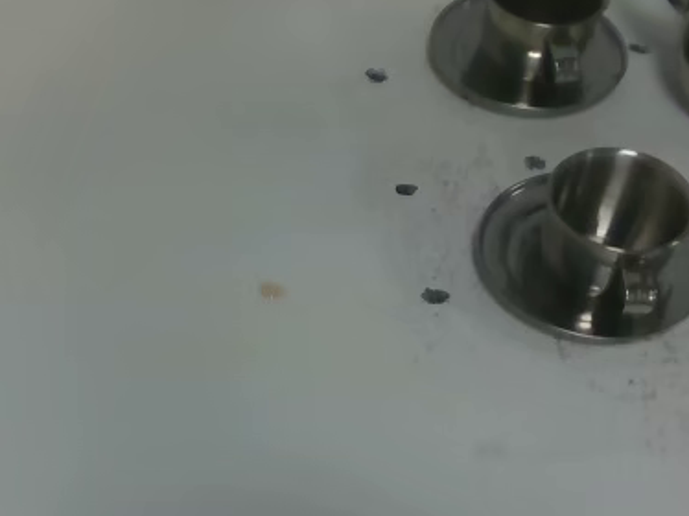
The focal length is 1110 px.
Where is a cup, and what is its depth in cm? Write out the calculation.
Position in the image: (623, 209)
Edge pixels: (590, 301), (639, 154)
Apparent span = sqrt((639 - 590)**2 + (301 - 154)**2) = 155 px
Actual span ~ 6.4 cm
Distance from the camera = focal length * actual span / apparent span = 1110 * 6.4 / 155 = 45.8 cm
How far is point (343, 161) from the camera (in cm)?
51.3
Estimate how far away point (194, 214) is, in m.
0.494
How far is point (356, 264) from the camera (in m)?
0.478
